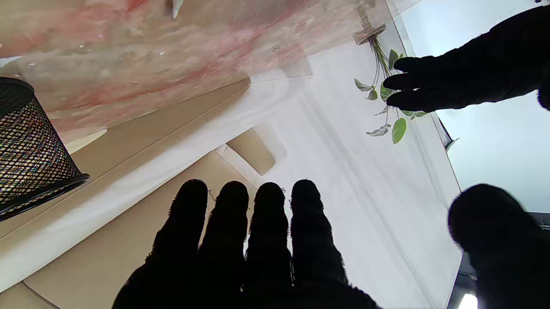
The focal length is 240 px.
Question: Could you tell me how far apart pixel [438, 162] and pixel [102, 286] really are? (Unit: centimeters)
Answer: 125.4 centimeters

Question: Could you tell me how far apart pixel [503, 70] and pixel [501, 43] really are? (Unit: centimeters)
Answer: 3.8 centimeters

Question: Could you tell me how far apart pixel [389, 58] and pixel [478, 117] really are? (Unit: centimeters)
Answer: 63.4 centimeters

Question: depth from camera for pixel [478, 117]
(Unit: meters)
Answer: Close to 1.160 meters.

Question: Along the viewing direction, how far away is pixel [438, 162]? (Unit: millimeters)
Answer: 1052 millimeters from the camera.

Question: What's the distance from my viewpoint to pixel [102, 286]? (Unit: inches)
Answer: It's 15.9 inches away.

